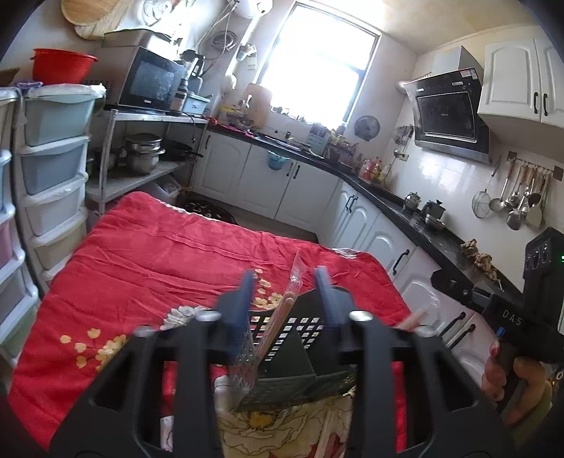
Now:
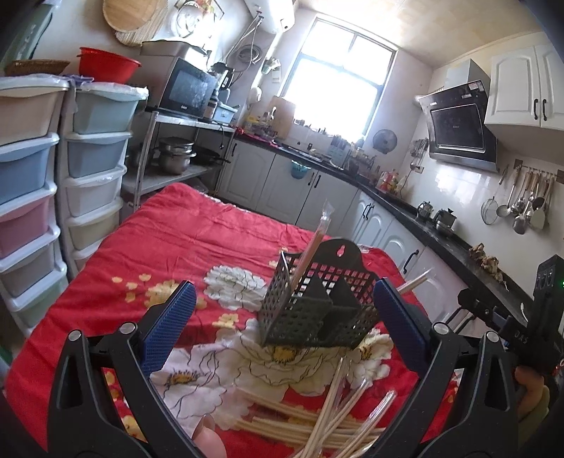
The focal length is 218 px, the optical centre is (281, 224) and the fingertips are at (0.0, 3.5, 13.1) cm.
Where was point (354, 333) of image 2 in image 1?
[343, 381]
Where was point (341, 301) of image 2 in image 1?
[327, 363]
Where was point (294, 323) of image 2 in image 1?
[270, 393]
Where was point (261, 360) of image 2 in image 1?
[235, 428]
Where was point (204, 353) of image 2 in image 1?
[170, 428]
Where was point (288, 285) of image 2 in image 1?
[254, 358]
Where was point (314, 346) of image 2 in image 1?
[297, 404]
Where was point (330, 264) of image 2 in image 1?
[312, 316]
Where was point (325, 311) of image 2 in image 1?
[308, 384]
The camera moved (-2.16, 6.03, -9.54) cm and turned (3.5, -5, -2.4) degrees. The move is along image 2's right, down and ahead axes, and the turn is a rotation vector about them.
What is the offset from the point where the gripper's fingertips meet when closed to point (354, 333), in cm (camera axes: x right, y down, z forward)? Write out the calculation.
In image 1: (343, 381)
Lens distortion: too large to triangulate
Depth by eye ≈ 29.7 cm
Right of the camera ≈ 11.4 cm
Down from the camera ≈ 16.9 cm
Offset = (right, down, depth) - fingertips = (11.4, 16.9, 29.7) - (0.0, 3.5, 13.1) = (11.4, 13.4, 16.6) cm
Between the fingers? no
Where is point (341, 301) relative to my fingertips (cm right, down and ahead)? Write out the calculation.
In image 1: (327, 363)
Lens distortion: too large to triangulate
Depth by eye ≈ 30.1 cm
Right of the camera ≈ 8.9 cm
Down from the camera ≈ 11.3 cm
Offset = (right, down, depth) - fingertips = (8.9, 11.3, 30.1) - (0.0, 3.5, 13.1) = (8.9, 7.8, 17.0) cm
Between the fingers? no
